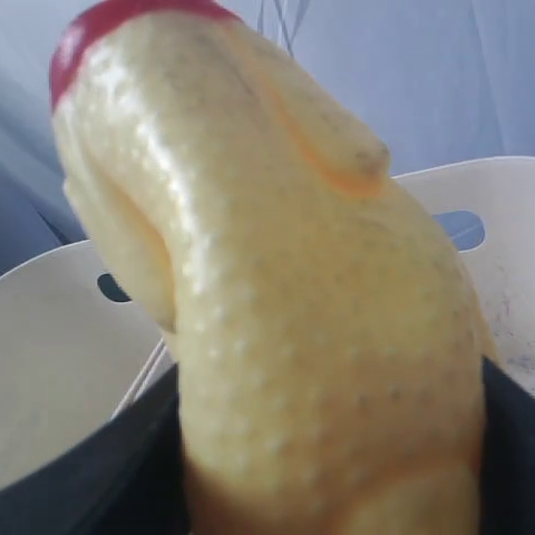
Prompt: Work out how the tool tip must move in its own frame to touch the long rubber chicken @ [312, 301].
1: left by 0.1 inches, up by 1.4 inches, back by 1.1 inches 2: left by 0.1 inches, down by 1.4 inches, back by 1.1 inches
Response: 1

